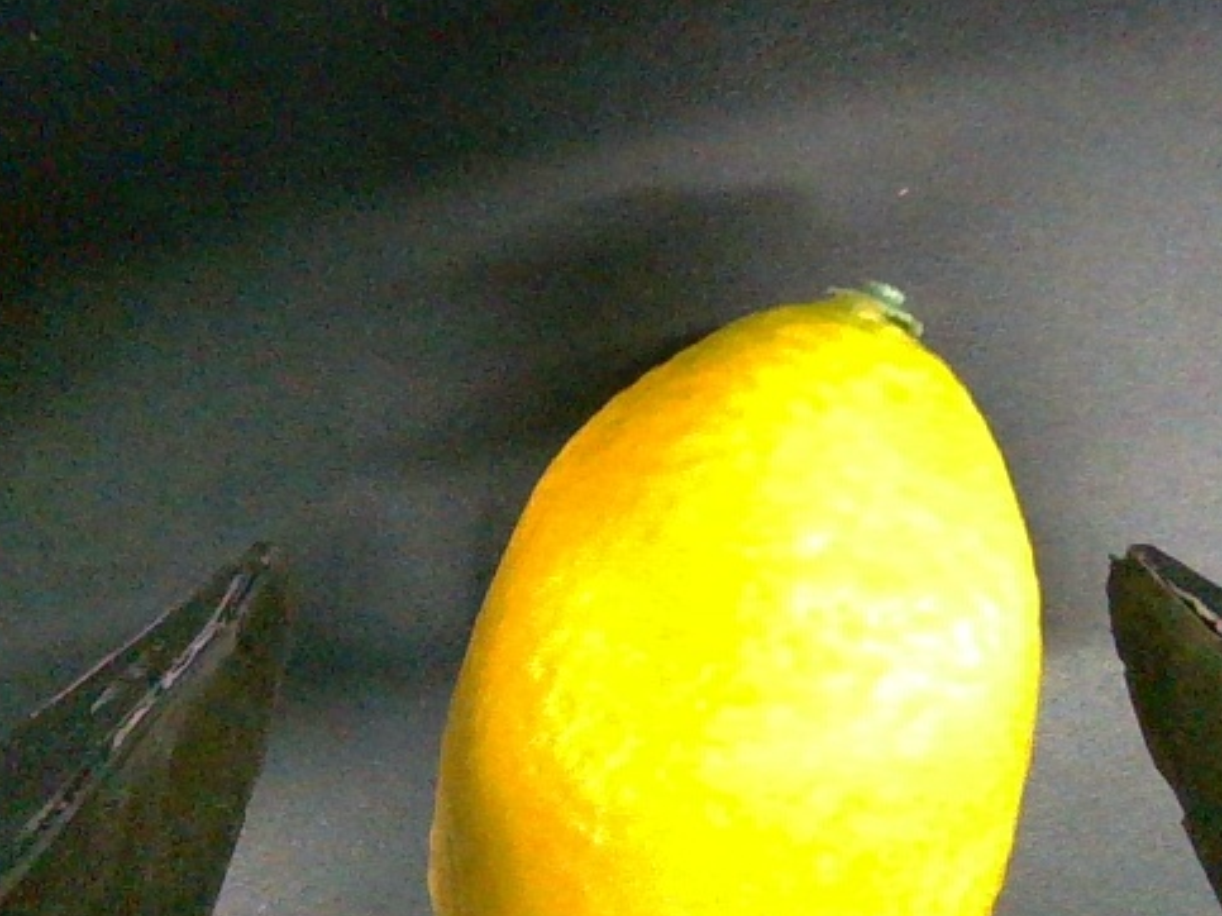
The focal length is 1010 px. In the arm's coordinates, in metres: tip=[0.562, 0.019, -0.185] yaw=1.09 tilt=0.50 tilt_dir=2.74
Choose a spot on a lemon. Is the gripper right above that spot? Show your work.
Lemon: pixel (752, 623)
Going straight down, the gripper lands at: (689, 582)
Gap right in the picture ≈ 0.004 m
Gap up in the picture ≈ 0.003 m
Picture right, in the arm's axes = (cos(yaw), sin(yaw)) = (cos(1.09), sin(1.09)) = (0.462, 0.887)
Picture up, in the arm's axes = (-sin(yaw), cos(yaw)) = (-0.887, 0.462)
Move = gap right × picture right + gap up × picture up = 0.004 × (0.462, 0.887) + 0.003 × (-0.887, 0.462) = (-0.001, 0.005) m
Target = tip + move = (0.562, 0.019) + (-0.001, 0.005) = (0.561, 0.024) m
Distance to move = √((-0.001)² + 0.005²) = 0.005 m
Lined up (within 0.02 m)? 0.005 < 0.02, so yes
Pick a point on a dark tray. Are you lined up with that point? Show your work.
Dark tray: pixel (562, 39)
Going straight down, the gripper lands at: (689, 582)
Gap right in the picture ≈ -0.016 m
Gap up in the picture ≈ 0.061 m
Picture right, in the arm's axes = (cos(yaw), sin(yaw)) = (cos(1.09), sin(1.09)) = (0.462, 0.887)
Picture up, in the arm's axes = (-sin(yaw), cos(yaw)) = (-0.887, 0.462)
Move = gap right × picture right + gap up × picture up = -0.016 × (0.462, 0.887) + 0.061 × (-0.887, 0.462) = (-0.061, 0.014) m
Target = tip + move = (0.562, 0.019) + (-0.061, 0.014) = (0.501, 0.033) m
Distance to move = √((-0.061)² + 0.014²) = 0.063 m
Lined up (within 0.02 m)? 0.063 ≥ 0.02, so no
